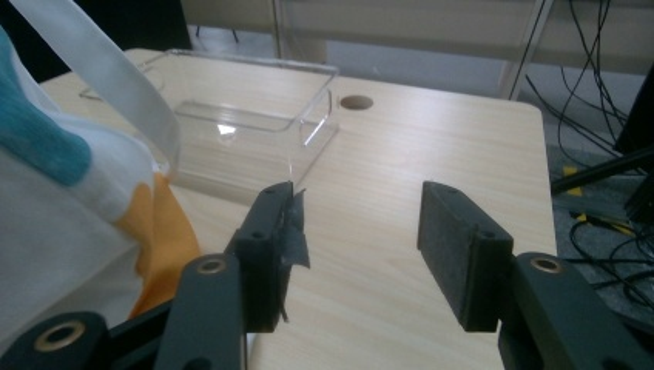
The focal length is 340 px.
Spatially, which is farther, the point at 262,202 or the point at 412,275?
the point at 412,275

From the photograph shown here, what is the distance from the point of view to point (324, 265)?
27.8 centimetres

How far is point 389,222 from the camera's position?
1.024 ft

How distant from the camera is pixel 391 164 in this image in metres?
0.381

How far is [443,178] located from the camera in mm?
359

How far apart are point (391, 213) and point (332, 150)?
12.3 centimetres

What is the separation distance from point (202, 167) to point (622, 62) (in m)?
1.647

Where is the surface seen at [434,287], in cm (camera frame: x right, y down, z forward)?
(8.3, 7.9, 25.9)

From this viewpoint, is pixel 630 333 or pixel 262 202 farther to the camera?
pixel 262 202

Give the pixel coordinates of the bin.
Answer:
[238, 116]

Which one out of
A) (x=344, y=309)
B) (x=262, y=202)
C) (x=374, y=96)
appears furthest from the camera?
(x=374, y=96)

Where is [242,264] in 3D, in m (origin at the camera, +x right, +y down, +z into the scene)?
(-0.018, 0.017, 0.071)

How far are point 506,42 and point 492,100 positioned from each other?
4.073 ft

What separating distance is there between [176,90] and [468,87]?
1969 mm

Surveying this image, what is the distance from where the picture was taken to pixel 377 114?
1.542 ft

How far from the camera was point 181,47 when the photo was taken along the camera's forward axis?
145.4 centimetres

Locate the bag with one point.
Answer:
(70, 208)

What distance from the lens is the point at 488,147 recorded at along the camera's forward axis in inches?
15.67

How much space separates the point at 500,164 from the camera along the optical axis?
37.3 cm
